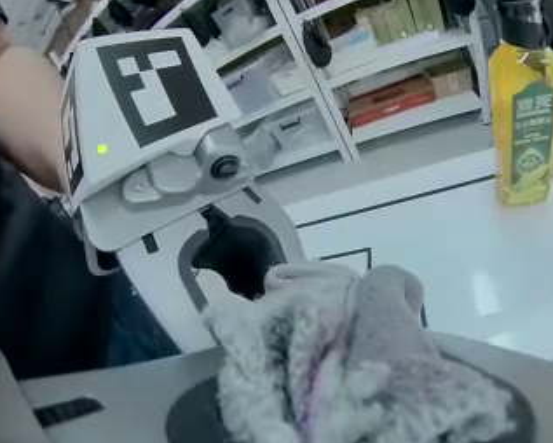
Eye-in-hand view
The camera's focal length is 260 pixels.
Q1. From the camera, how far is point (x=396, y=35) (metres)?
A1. The camera is 1.39 metres from point (x=396, y=35).

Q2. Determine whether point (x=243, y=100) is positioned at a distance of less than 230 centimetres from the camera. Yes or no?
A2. yes

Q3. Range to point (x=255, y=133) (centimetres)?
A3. 208 centimetres, roughly.

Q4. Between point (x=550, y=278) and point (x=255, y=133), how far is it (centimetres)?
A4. Roughly 212 centimetres.

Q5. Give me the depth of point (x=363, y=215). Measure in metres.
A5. It's 0.31 metres away.

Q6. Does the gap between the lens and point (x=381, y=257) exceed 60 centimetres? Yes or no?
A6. no

